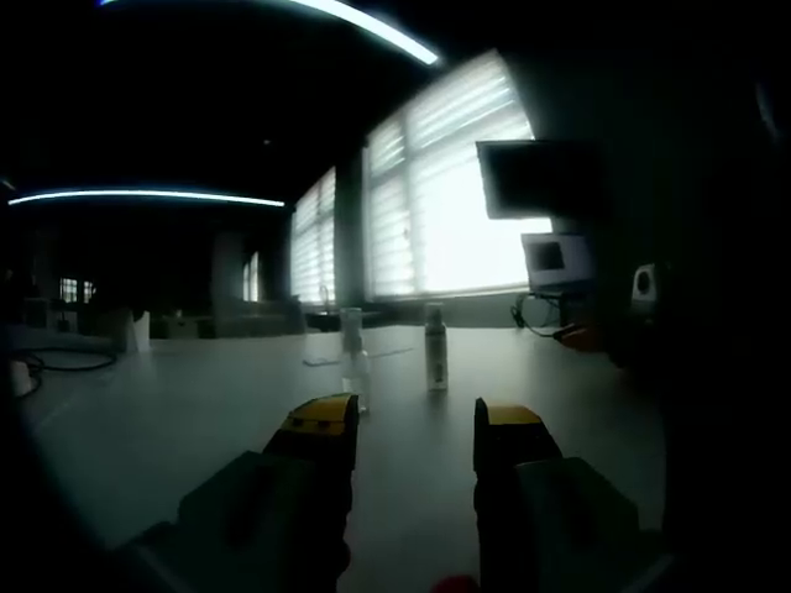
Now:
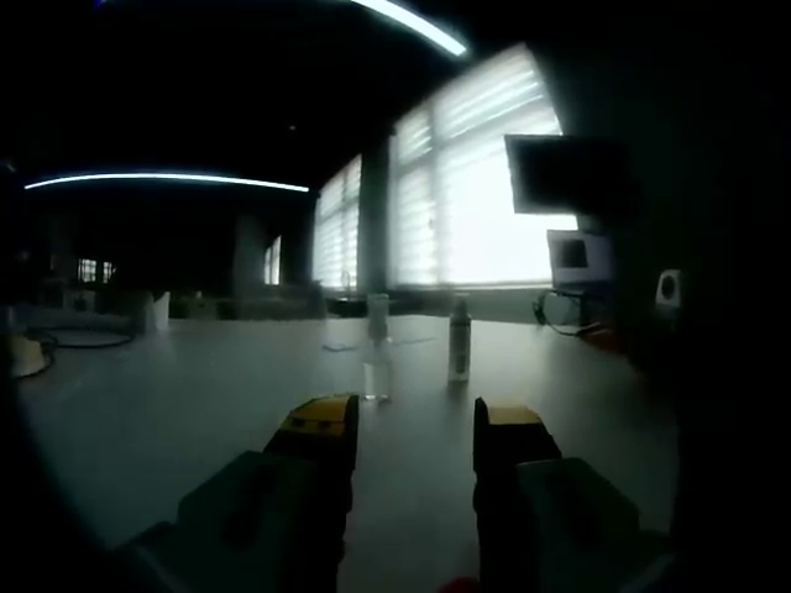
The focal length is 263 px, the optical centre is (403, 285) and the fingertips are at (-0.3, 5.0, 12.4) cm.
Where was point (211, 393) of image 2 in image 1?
[195, 411]
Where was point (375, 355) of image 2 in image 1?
[351, 368]
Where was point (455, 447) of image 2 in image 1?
[438, 454]
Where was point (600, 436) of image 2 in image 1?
[586, 437]
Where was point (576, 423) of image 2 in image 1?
[561, 424]
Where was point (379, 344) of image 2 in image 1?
[355, 358]
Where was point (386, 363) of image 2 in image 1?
[362, 376]
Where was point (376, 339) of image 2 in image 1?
[351, 352]
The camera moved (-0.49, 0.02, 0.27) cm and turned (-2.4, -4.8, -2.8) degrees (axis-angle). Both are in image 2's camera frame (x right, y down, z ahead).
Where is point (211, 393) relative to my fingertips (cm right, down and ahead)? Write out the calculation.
Same point in image 1: (195, 411)
Lens distortion: too large to triangulate
Depth ≈ 23.2 cm
Right of the camera ≈ -23.0 cm
Down from the camera ≈ 13.0 cm
From the fingertips = (right, down, depth) - fingertips = (-23.0, 13.0, 23.2) - (-0.3, 5.0, 12.4) = (-22.7, 8.0, 10.8) cm
Between the fingers? no
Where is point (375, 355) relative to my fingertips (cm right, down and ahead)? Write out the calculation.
Same point in image 1: (351, 368)
Lens distortion: small
Without the rotation = (351, 368) rotated by (2.4, 4.8, 2.8) degrees = (370, 353)
Disparity in x = 370 - 375 = -5 px, too small to triangulate
Depth ≈ 28.1 cm
Right of the camera ≈ -3.1 cm
Down from the camera ≈ 7.7 cm
From the fingertips = (right, down, depth) - fingertips = (-3.1, 7.7, 28.1) - (-0.3, 5.0, 12.4) = (-2.8, 2.7, 15.7) cm
Between the fingers? no
